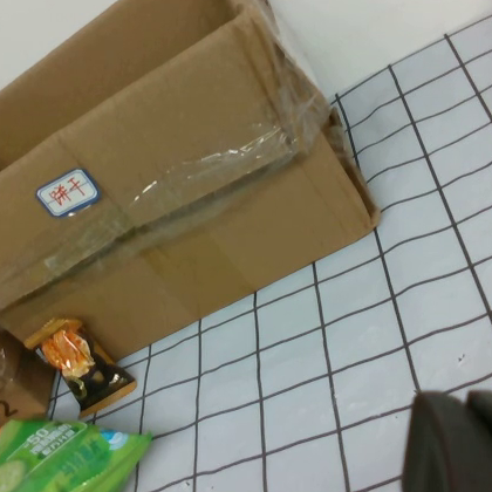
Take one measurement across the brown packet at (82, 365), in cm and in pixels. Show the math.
Physical size ≈ 7.8 cm
Edge pixels: (49, 321), (111, 404)
Size in pixels = √((111 − 49)² + (404 − 321)²) = 104 px
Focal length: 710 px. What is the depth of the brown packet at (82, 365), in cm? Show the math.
Distance = focal length × physical size ÷ size in pixels = 710 × 7.8 ÷ 104 = 53.2 cm
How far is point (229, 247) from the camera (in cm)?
49.2
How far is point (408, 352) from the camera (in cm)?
41.1
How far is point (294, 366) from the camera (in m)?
0.455
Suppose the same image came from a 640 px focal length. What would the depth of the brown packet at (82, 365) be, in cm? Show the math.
Distance = focal length × physical size ÷ size in pixels = 640 × 7.8 ÷ 104 = 48.0 cm
